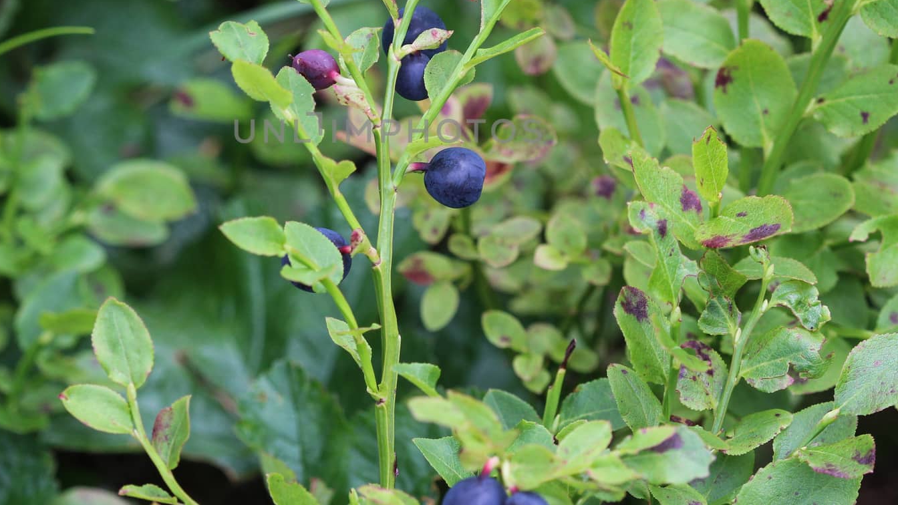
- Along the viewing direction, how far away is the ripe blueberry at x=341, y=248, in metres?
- Depth: 0.180 metres.
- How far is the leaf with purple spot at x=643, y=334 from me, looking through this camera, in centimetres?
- 18.8 centimetres or so.
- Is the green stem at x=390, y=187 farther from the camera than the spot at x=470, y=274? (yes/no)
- no
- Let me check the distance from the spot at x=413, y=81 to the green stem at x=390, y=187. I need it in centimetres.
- Roughly 1.6 centimetres in a straight line.
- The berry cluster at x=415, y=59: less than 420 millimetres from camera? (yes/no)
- yes
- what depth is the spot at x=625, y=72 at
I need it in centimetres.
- I'd say 21.6 centimetres.
